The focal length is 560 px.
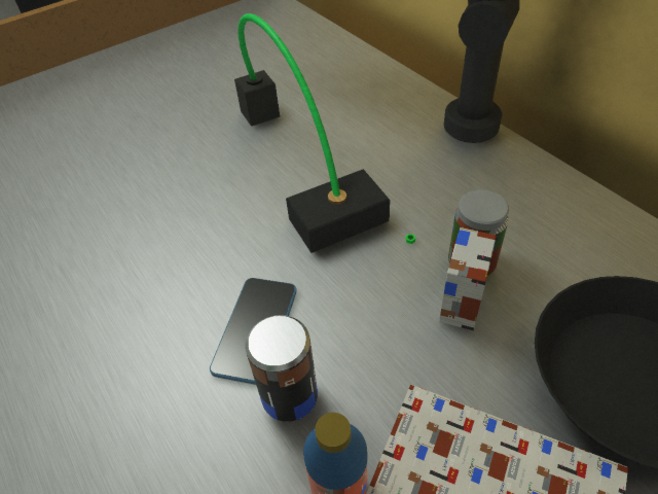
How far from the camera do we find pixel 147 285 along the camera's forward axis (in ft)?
2.549

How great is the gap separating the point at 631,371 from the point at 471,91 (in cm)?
48.0

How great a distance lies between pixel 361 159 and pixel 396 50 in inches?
16.66

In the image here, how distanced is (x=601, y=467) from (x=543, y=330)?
15.9cm

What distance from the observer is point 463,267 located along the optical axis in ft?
2.104

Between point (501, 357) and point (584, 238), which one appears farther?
point (584, 238)

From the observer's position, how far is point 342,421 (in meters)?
0.472

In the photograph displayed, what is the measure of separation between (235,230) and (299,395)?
0.325 m

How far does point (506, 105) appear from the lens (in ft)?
3.419

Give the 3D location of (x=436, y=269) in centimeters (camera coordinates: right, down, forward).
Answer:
(14.8, 3.0, 76.9)

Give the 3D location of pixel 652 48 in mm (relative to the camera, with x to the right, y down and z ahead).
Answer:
(446, -273, 771)

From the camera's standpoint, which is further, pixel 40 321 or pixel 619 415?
pixel 40 321

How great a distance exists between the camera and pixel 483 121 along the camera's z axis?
92.6 centimetres

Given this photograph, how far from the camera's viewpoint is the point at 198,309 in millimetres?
745

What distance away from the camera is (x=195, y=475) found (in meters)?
0.599

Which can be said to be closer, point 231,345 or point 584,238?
point 231,345

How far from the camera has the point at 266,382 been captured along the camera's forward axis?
0.566 metres
